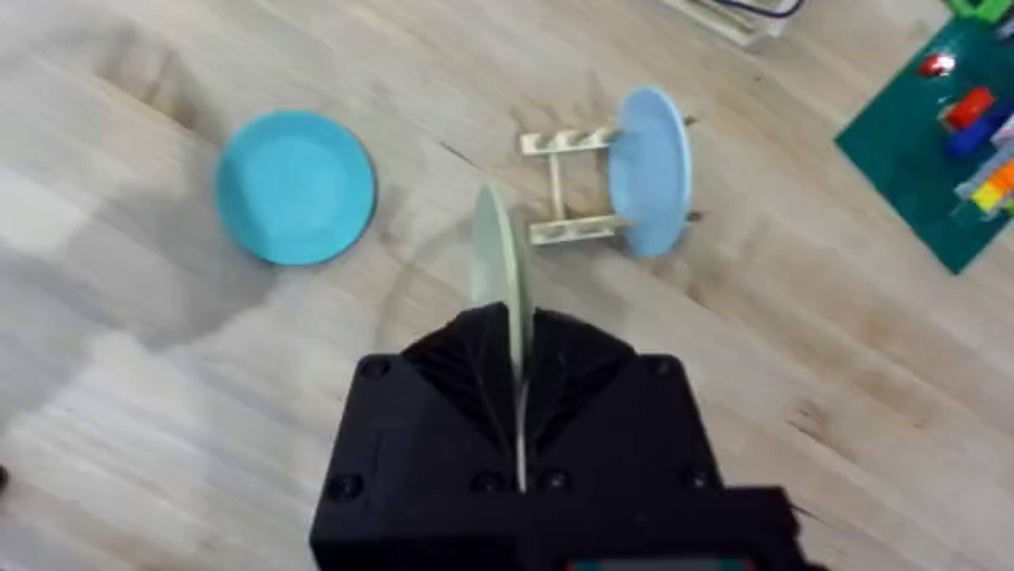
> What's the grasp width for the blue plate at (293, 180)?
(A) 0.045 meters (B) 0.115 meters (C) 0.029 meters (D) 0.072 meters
(B) 0.115 meters
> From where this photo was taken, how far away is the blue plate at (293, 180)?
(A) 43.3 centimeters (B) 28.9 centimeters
(A) 43.3 centimeters
